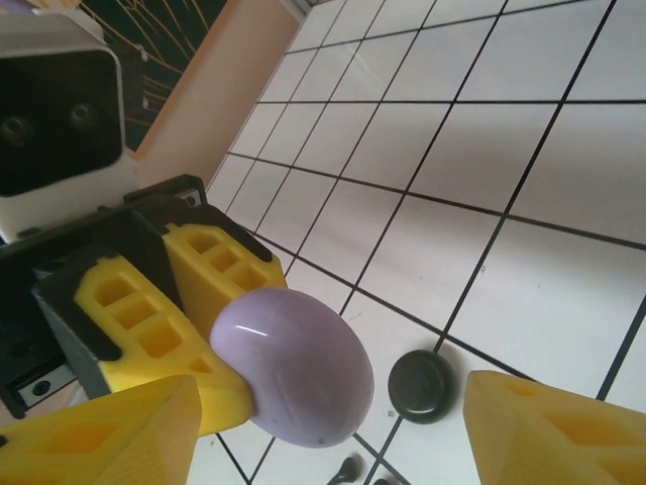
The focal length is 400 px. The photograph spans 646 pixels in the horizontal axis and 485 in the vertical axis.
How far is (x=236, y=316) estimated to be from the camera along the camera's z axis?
103 mm

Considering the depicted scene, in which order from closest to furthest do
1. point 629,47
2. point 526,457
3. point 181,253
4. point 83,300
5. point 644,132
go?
point 526,457 → point 83,300 → point 181,253 → point 644,132 → point 629,47

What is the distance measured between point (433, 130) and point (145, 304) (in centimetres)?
33.4

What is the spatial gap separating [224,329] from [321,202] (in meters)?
0.36

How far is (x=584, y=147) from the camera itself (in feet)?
0.91

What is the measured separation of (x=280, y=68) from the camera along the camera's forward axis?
2.235 feet

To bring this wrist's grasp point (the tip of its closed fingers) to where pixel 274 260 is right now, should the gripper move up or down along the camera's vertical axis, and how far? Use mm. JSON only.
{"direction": "up", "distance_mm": 30}

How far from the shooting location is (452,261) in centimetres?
31.2

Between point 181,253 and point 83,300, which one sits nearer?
point 83,300

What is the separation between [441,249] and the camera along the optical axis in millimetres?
322

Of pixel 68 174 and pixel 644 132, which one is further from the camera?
pixel 644 132

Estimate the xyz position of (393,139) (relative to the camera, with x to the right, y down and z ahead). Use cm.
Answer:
(7.3, -11.1, 41.5)

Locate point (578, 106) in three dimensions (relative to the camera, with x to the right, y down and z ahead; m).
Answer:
(0.191, -0.104, 0.294)

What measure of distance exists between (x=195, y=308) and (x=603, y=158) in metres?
0.28

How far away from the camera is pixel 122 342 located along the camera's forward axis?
108 mm

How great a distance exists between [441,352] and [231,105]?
60.3cm

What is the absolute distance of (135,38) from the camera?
61.5cm

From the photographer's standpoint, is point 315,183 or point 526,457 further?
point 315,183

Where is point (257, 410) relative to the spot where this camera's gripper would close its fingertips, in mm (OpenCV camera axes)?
(-20, 11, 17)

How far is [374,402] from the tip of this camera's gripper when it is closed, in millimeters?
232

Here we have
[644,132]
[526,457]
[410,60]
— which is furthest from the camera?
[410,60]

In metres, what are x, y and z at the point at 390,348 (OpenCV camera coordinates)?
(0.054, 0.081, 0.317)

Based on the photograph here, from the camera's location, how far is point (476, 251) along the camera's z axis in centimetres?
30.2

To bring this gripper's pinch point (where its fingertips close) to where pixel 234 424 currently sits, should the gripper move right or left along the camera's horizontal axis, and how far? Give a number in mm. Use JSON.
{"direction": "left", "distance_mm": 27}

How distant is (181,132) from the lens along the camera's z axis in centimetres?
68.8

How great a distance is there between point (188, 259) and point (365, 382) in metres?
0.07
